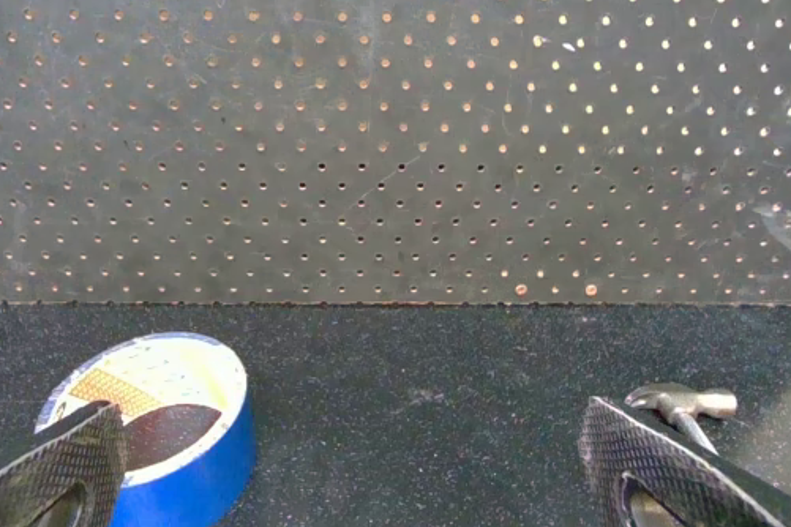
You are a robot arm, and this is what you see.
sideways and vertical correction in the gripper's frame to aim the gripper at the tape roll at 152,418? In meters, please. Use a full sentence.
To line the gripper up with the tape roll at 152,418 in its own frame, it should move 0.115 m left and 0.144 m down.
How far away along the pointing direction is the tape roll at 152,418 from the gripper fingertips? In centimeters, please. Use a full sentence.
Along the gripper's pointing direction, the tape roll at 152,418 lies ahead of the fingertips by 13.2 cm.
